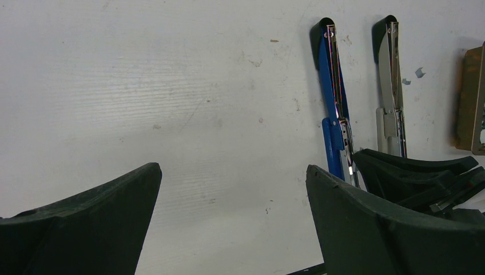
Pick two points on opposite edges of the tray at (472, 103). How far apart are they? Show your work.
True size ≈ 18.1 cm
Opposite edges: (468, 50), (468, 150)
Size in pixels = 150 - 50 = 100 px
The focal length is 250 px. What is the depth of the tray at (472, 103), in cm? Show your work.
Depth = focal length * true size / size in pixels = 250 * 18.1 / 100 = 45.2 cm
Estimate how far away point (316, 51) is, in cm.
35.2
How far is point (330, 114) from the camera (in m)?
0.360
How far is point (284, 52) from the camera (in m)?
0.346
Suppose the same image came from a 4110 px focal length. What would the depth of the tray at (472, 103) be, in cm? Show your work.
Depth = focal length * true size / size in pixels = 4110 * 18.1 / 100 = 743.9 cm
